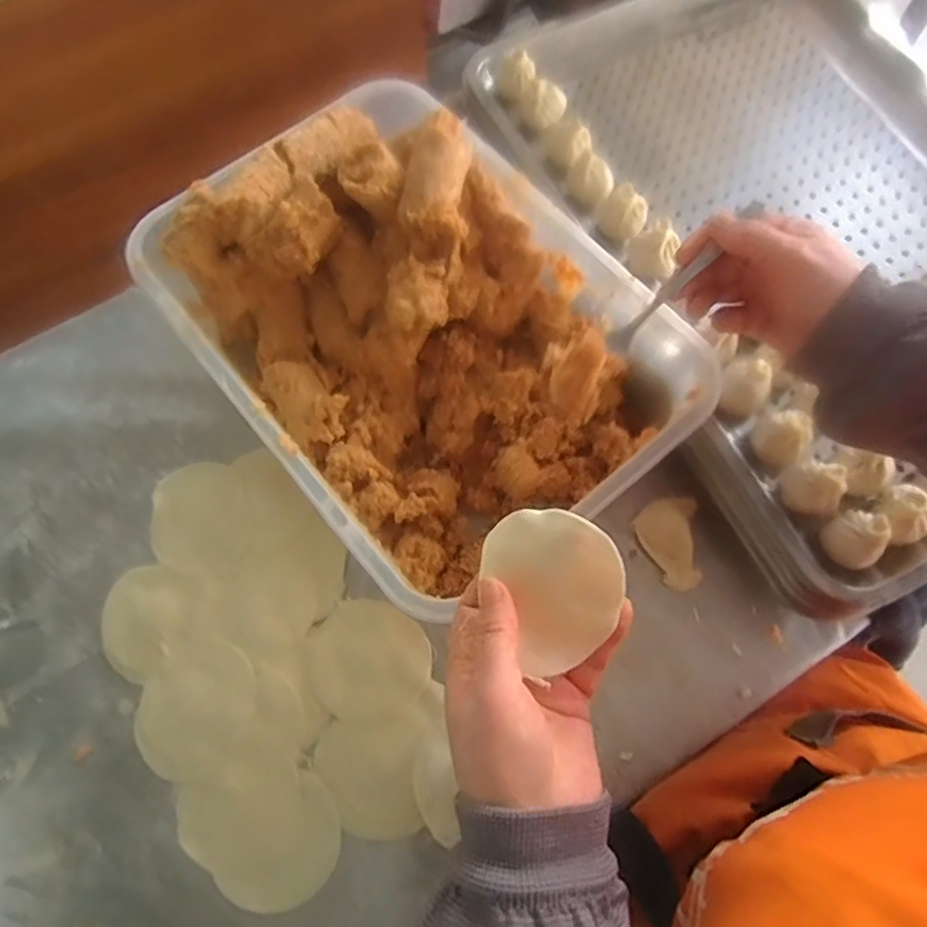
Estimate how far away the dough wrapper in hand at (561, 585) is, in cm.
32.7
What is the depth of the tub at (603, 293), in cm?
49.5
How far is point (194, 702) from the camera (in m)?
0.466
